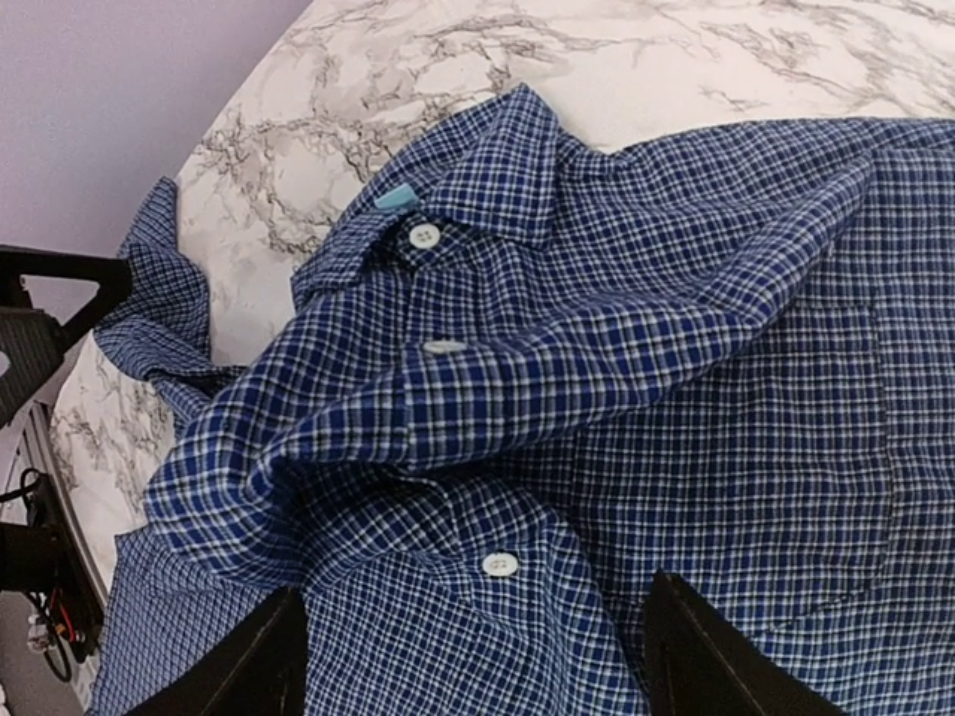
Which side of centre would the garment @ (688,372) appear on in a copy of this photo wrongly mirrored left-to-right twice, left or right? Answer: Right.
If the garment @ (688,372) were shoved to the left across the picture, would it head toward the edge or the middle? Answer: The middle.
